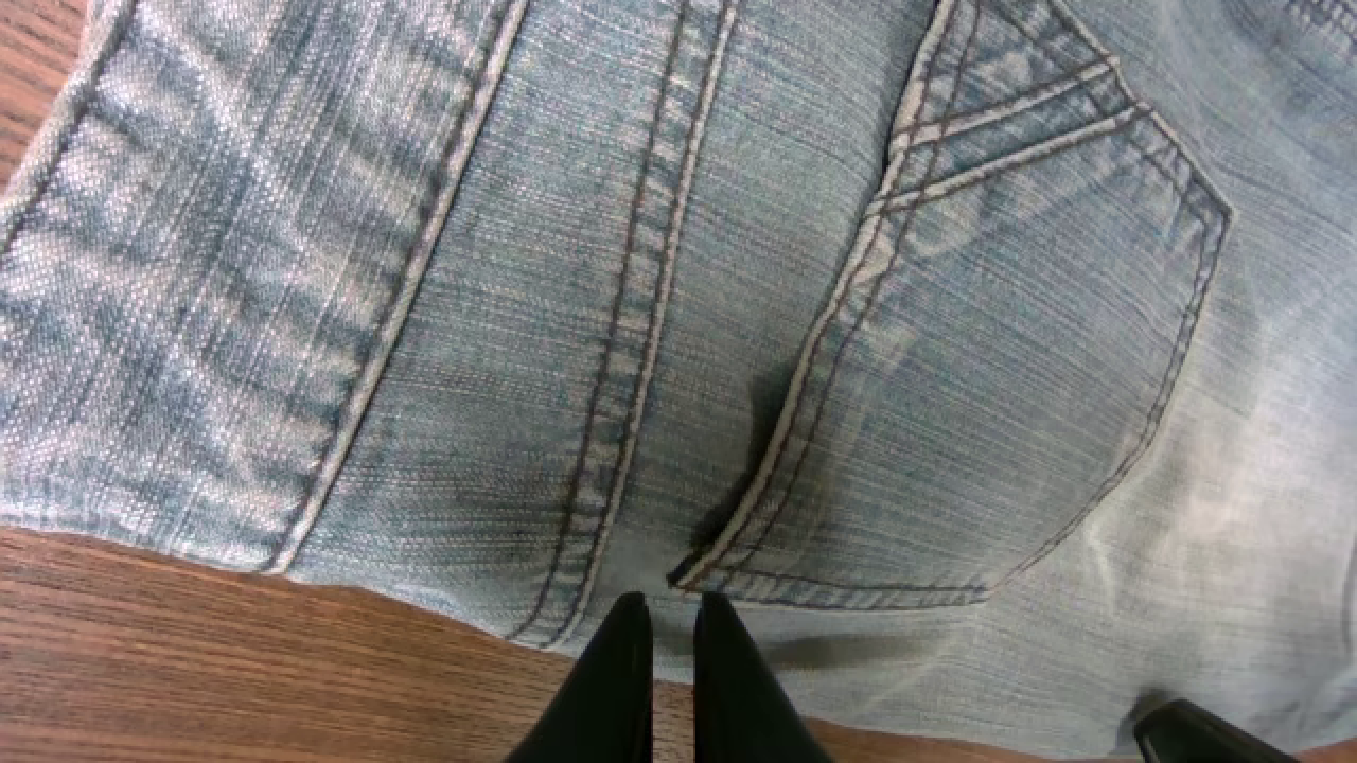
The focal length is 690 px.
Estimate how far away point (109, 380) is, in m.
0.077
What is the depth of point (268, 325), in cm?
8.4
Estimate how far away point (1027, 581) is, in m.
0.184
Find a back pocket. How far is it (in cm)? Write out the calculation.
Position in the image: (1001, 338)
Edge pixels: (865, 608), (1116, 70)
Size in the image = √((1116 - 865)² + (608 - 70)²) = 594 px
Real size ≈ 12.5 cm
Depth = focal length × real size / size in the image = 690 × 12.5 / 594 = 14.5 cm
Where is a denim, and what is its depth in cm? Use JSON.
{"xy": [808, 306], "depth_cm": 12.0}
